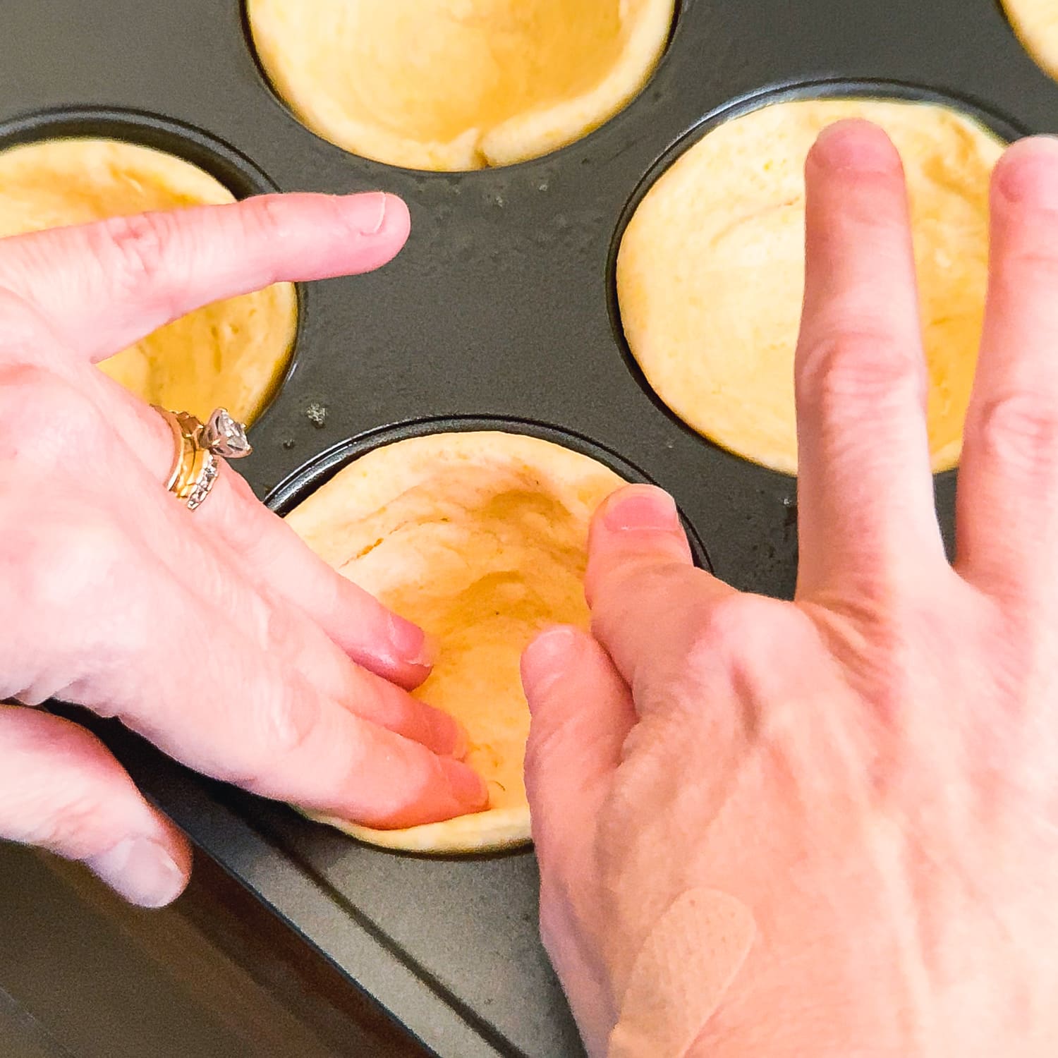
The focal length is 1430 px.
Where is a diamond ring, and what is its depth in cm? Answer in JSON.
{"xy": [201, 452], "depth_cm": 19.8}
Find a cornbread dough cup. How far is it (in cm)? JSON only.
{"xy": [467, 586], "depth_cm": 25.5}
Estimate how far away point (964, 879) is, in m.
0.140
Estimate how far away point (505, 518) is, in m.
0.245
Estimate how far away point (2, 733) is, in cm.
17.3
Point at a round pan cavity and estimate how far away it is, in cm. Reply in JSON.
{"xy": [771, 224], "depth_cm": 26.2}
